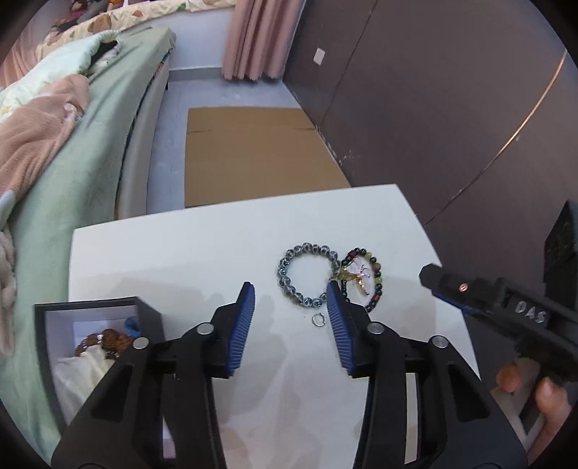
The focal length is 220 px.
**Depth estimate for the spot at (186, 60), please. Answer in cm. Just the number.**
104.4

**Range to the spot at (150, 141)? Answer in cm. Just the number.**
64.2

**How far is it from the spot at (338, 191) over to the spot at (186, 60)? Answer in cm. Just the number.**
154.6

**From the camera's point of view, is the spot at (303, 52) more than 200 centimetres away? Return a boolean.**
false

